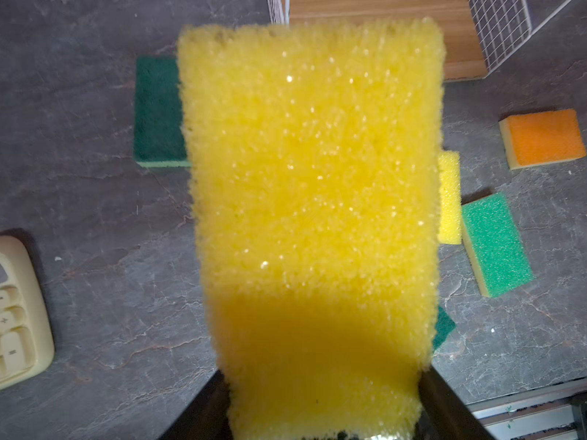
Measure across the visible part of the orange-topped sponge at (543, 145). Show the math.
Actual span ≈ 7.1 cm
Opposite edges: (538, 112), (546, 164)
Span in pixels = √((546 - 538)² + (164 - 112)²) = 53 px
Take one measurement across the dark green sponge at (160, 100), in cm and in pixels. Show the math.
Actual span ≈ 11.9 cm
Opposite edges: (160, 57), (161, 166)
Span in pixels = √((161 - 160)² + (166 - 57)²) = 109 px
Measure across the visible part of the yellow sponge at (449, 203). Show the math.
Actual span ≈ 11.4 cm
Opposite edges: (449, 150), (449, 244)
Span in pixels = 244 - 150 = 94 px
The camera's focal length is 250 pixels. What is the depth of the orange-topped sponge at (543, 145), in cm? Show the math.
Distance from the camera = focal length × actual span / span in pixels = 250 × 7.1 / 53 = 33.5 cm
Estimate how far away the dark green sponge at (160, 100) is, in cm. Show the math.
Distance from the camera = focal length × actual span / span in pixels = 250 × 11.9 / 109 = 27.3 cm
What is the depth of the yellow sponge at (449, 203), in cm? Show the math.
Distance from the camera = focal length × actual span / span in pixels = 250 × 11.4 / 94 = 30.3 cm
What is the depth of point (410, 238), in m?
0.063
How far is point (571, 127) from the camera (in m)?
0.364
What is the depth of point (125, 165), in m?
0.283
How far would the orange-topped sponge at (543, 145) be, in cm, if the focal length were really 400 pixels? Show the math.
Distance from the camera = focal length × actual span / span in pixels = 400 × 7.1 / 53 = 53.6 cm
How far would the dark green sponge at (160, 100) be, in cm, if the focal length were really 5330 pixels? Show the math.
Distance from the camera = focal length × actual span / span in pixels = 5330 × 11.9 / 109 = 581.9 cm
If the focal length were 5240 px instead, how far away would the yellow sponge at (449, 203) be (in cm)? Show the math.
Distance from the camera = focal length × actual span / span in pixels = 5240 × 11.4 / 94 = 635.5 cm
